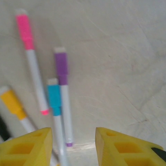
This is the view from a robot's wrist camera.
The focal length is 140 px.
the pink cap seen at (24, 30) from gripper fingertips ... 11.1 centimeters
